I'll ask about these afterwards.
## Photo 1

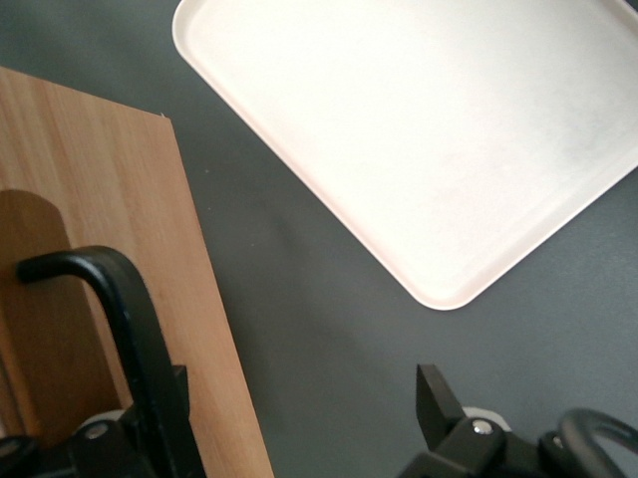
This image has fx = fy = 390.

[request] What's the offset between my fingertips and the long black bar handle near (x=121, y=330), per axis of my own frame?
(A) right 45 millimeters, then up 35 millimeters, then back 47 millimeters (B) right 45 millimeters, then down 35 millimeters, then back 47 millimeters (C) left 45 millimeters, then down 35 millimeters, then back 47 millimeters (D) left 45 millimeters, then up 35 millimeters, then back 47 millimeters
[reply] (D) left 45 millimeters, then up 35 millimeters, then back 47 millimeters
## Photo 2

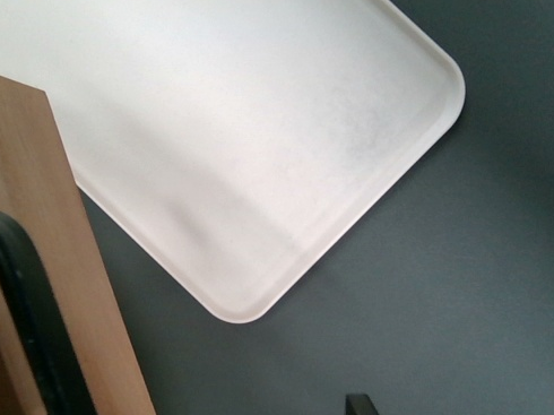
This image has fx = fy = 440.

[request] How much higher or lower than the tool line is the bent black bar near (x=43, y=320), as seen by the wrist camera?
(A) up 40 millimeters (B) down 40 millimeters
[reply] (A) up 40 millimeters
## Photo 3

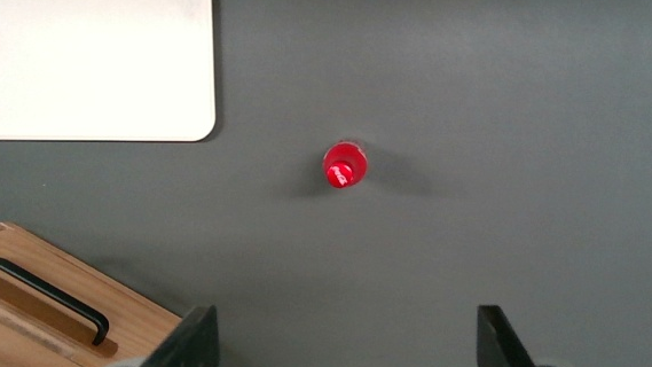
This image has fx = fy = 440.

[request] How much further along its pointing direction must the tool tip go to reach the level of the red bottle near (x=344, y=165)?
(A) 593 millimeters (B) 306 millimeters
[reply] (B) 306 millimeters
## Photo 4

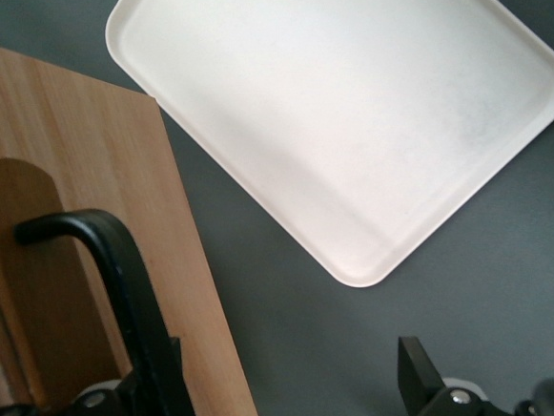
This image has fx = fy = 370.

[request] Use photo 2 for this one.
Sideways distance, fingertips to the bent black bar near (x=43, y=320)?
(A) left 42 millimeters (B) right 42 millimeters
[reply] (A) left 42 millimeters
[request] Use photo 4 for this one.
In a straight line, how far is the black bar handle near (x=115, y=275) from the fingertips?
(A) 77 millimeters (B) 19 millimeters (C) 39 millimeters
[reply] (A) 77 millimeters
